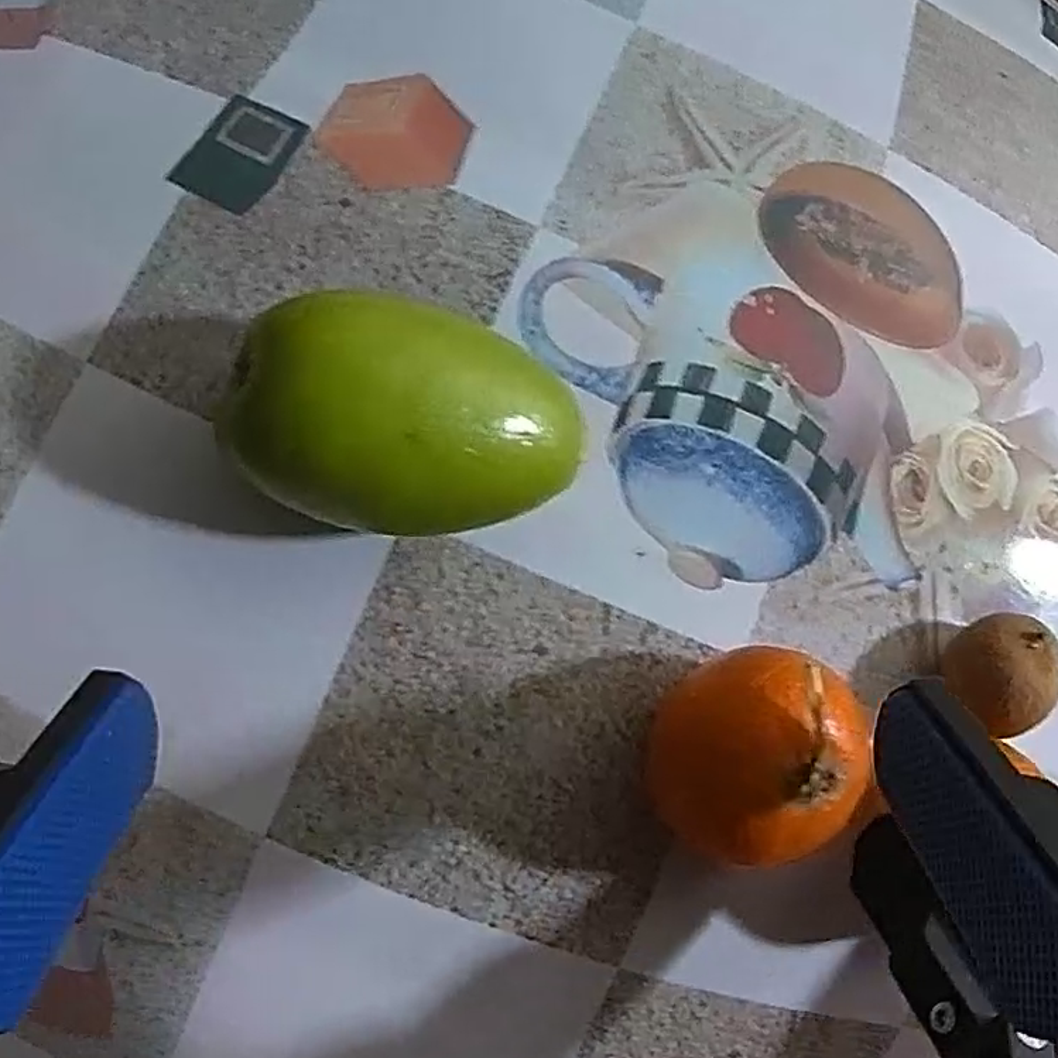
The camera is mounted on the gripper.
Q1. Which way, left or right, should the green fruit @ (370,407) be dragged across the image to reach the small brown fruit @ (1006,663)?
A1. right

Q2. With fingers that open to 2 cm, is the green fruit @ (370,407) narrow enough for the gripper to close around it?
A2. no

